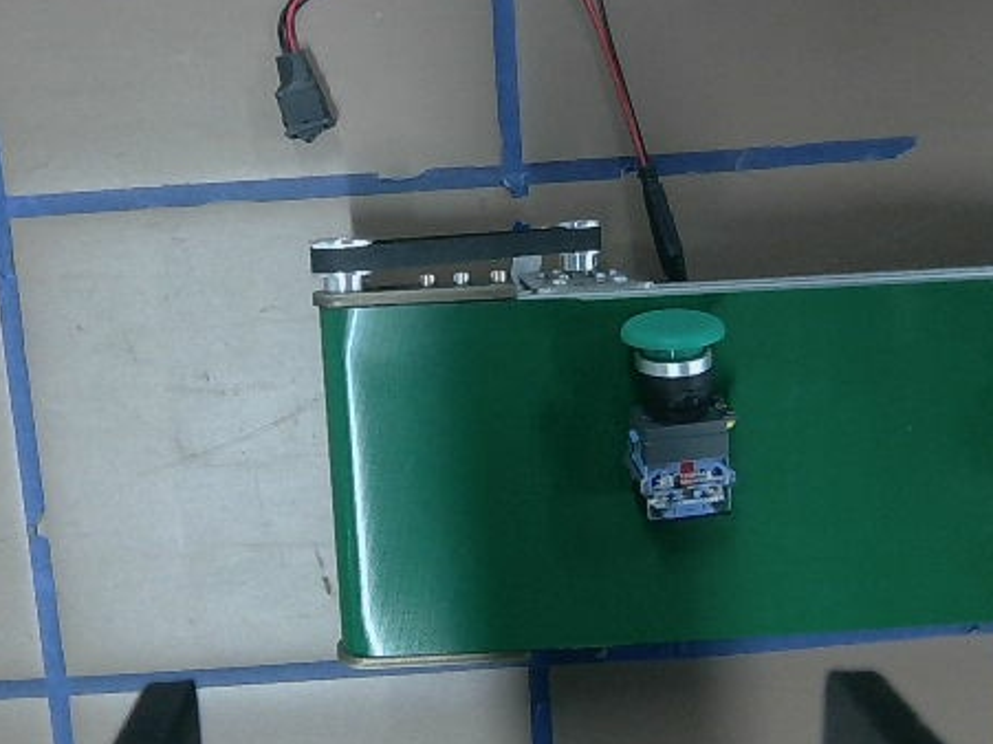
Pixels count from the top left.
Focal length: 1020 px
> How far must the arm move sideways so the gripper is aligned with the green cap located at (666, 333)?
79 millimeters to the right, approximately.
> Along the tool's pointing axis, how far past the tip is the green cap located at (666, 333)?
I'd say 241 millimeters.
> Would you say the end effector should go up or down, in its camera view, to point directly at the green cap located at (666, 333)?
That's a move up.
